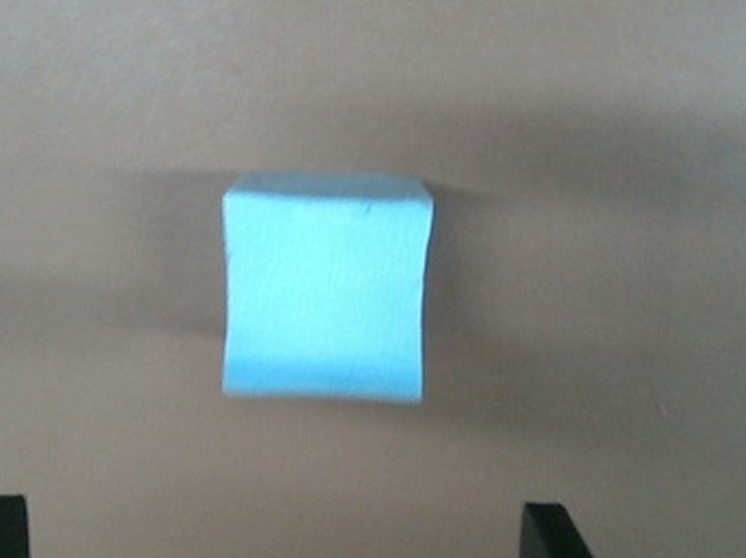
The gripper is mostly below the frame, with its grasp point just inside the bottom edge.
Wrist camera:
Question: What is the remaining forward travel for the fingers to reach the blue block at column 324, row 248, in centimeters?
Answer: 7.2 cm

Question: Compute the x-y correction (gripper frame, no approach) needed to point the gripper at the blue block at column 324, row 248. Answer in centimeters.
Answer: 0.9 cm to the right, then 5.2 cm up

